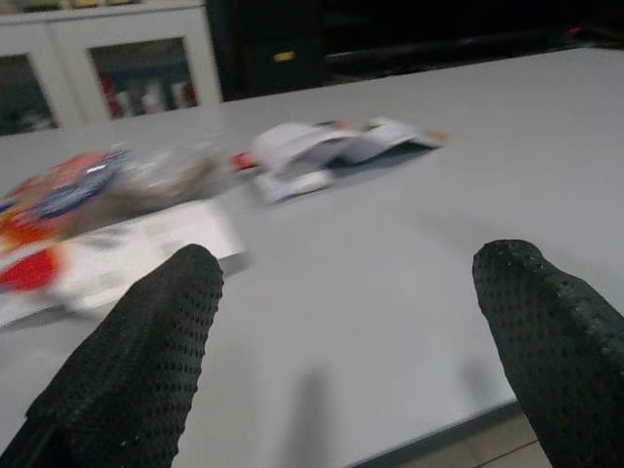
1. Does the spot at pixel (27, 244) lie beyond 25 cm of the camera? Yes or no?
Yes
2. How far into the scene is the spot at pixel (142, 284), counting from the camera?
The spot at pixel (142, 284) has a depth from the camera of 7.7 cm.
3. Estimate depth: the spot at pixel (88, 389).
From where the picture was taken, the spot at pixel (88, 389) is about 5.5 cm away.
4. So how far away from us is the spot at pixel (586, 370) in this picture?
The camera is separated from the spot at pixel (586, 370) by 6.2 cm.
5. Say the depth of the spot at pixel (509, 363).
The spot at pixel (509, 363) sits 8.5 cm from the camera.
